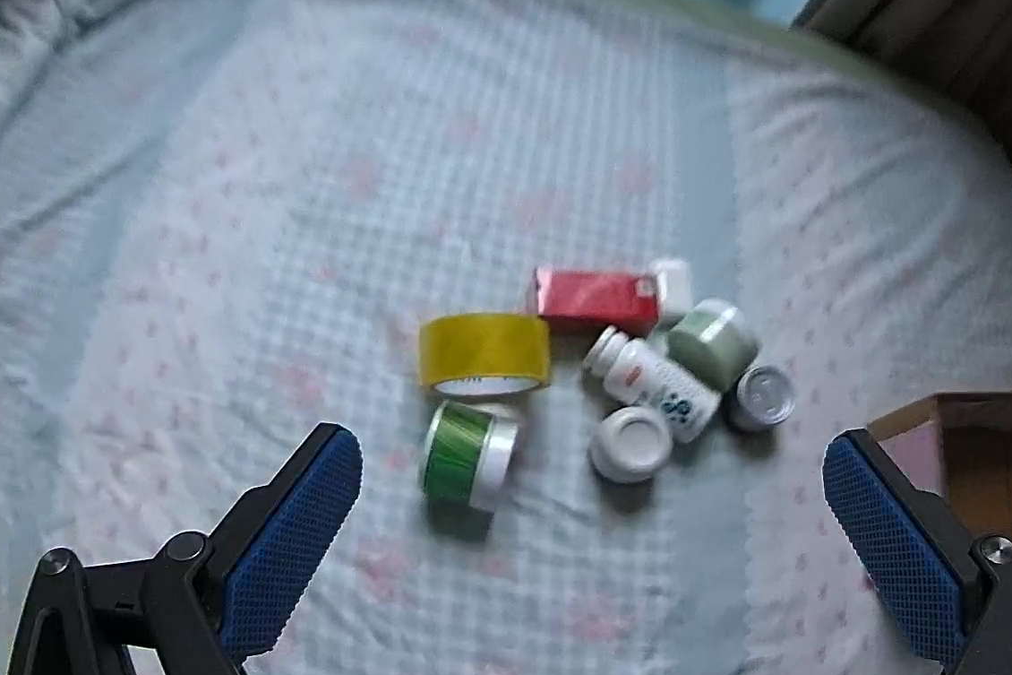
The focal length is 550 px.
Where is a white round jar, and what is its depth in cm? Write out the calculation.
Location: (630, 443)
Edges: (590, 459), (668, 433)
Apparent span = sqrt((668 - 590)^2 + (459 - 433)^2) = 82 px
Real span ≈ 6.4 cm
Depth = focal length * real span / apparent span = 550 * 6.4 / 82 = 42.9 cm
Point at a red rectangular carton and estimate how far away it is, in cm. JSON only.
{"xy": [595, 298], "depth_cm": 45.3}
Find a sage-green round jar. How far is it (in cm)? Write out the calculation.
Location: (712, 341)
Edges: (684, 316), (746, 369)
Apparent span = sqrt((746 - 684)^2 + (369 - 316)^2) = 82 px
Real span ≈ 6.9 cm
Depth = focal length * real span / apparent span = 550 * 6.9 / 82 = 46.3 cm
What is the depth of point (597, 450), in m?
0.408
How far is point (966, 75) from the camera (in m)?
0.758
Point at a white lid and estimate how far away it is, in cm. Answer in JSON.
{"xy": [493, 465], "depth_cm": 35.2}
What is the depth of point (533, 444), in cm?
41.0
